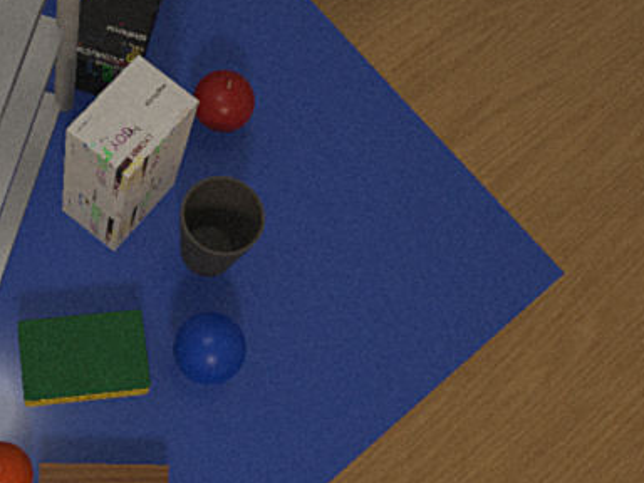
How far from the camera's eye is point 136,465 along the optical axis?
0.89m

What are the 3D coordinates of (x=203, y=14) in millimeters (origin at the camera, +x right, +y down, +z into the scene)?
(-125, -240, 1096)

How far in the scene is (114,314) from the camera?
0.93 metres

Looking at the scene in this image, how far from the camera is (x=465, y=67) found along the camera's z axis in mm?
2175

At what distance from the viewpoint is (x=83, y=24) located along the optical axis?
38.82 inches

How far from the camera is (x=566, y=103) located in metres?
2.20

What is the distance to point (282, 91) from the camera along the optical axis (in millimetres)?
1087

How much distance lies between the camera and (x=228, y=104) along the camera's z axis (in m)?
1.00

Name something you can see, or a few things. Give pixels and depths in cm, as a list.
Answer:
- ball (210,347): 90.3 cm
- cup (218,223): 100.2 cm

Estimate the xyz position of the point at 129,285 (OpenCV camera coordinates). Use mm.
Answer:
(-182, 42, 972)

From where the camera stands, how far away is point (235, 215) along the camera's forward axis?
97.6 centimetres
